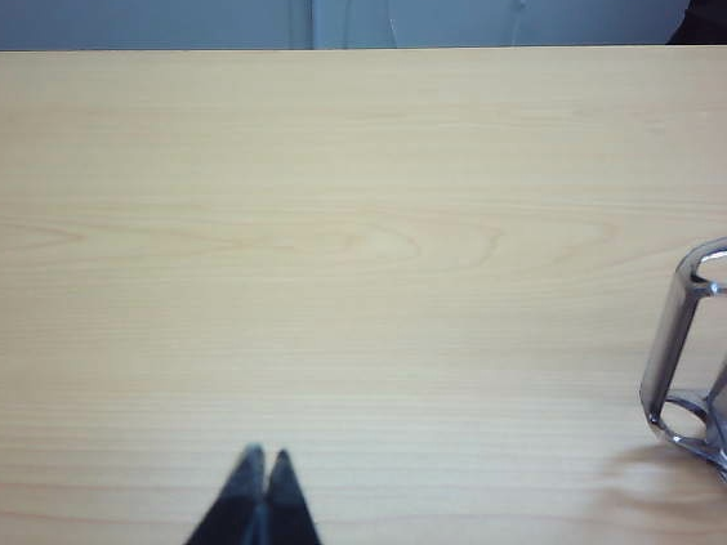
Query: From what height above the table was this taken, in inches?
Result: It's 8.5 inches up.
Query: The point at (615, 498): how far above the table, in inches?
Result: Its height is 0.0 inches.
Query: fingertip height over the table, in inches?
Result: I'd estimate 5.1 inches.
